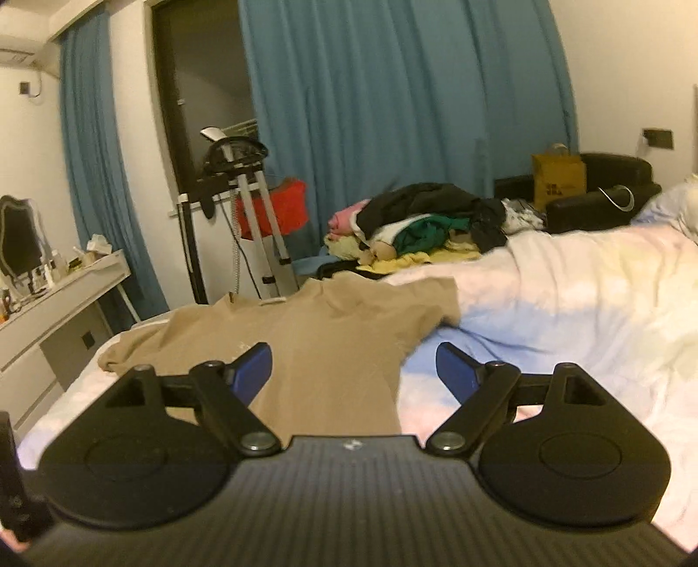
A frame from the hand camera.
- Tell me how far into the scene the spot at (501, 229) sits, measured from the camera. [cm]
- About 115.4 cm.
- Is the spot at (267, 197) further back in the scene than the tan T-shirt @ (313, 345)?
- Yes.
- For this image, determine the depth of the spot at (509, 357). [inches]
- About 14.9 in.
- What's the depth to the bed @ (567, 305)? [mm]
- About 431 mm.
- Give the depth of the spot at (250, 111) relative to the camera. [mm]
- About 1640 mm.
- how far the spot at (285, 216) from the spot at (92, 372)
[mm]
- About 925 mm.
